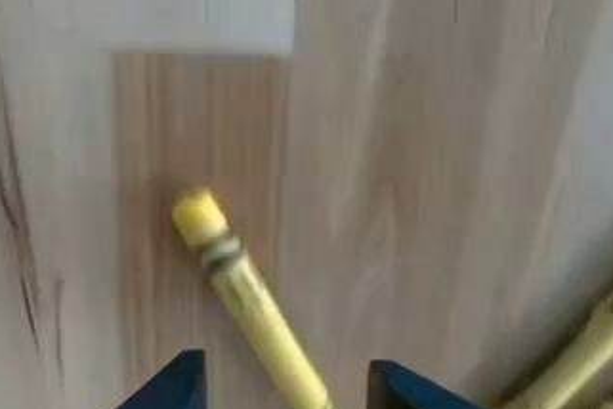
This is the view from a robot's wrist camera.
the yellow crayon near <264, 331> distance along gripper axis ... 18 mm
